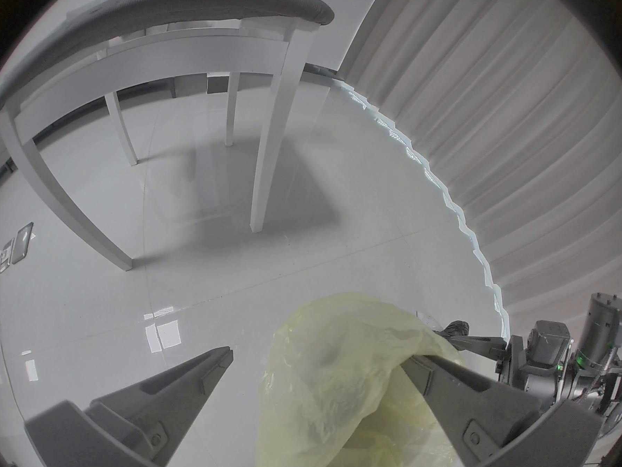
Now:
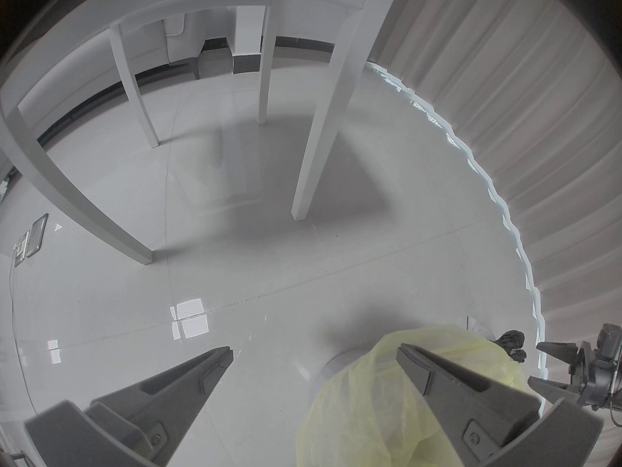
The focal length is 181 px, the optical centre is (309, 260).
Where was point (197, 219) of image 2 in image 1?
[171, 232]
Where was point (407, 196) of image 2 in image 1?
[358, 208]
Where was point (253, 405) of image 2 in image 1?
[221, 391]
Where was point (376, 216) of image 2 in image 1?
[327, 226]
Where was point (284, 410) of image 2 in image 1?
[248, 395]
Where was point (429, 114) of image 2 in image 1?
[391, 130]
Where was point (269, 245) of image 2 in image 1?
[232, 252]
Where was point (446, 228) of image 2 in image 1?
[395, 234]
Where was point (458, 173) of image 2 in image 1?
[412, 183]
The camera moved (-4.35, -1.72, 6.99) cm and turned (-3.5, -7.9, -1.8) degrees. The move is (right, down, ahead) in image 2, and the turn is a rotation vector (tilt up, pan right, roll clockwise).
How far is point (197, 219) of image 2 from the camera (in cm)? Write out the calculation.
In image 1: (171, 232)
Lens distortion: too large to triangulate
Depth by eye ≈ 34.1 cm
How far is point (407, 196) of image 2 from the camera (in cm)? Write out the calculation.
In image 1: (358, 208)
Lens distortion: too large to triangulate
Depth by eye ≈ 49.9 cm
